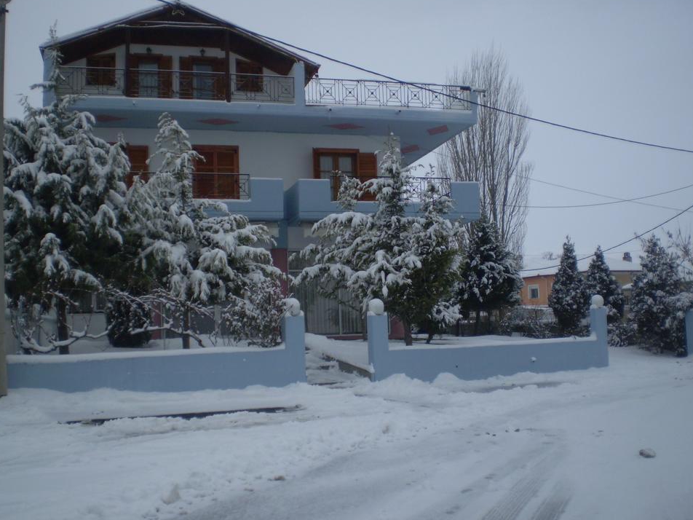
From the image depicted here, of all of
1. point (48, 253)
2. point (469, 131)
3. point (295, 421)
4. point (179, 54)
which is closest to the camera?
point (295, 421)

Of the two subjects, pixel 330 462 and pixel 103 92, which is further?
pixel 103 92

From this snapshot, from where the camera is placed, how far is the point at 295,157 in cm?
2259

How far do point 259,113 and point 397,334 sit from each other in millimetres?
8816

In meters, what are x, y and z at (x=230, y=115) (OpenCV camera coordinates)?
(-3.61, -4.50, 20.71)

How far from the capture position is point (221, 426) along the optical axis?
1008 cm

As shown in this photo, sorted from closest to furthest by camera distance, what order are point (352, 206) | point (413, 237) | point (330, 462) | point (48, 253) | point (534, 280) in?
1. point (330, 462)
2. point (48, 253)
3. point (413, 237)
4. point (352, 206)
5. point (534, 280)

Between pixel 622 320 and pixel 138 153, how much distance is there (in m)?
17.9

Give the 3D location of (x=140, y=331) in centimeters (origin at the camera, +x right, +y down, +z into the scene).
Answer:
(-429, 148, 1387)

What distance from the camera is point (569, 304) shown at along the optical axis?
79.5 feet

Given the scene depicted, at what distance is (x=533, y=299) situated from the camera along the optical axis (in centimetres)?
5276

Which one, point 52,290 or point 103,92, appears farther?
point 103,92

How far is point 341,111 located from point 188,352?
11.0 m

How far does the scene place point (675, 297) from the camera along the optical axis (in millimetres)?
19834

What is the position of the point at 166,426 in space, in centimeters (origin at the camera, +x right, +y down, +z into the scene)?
(-272, 251, 1006)

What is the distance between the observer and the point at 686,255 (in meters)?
22.9

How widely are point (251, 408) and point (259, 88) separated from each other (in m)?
13.8

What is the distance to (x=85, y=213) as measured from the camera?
13642mm

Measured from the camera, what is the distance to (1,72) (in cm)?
1151

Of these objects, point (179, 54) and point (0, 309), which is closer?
point (0, 309)

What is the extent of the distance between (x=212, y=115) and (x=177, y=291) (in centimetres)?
809

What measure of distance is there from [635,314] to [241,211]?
41.9ft

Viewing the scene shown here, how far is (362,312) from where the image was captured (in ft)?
56.7
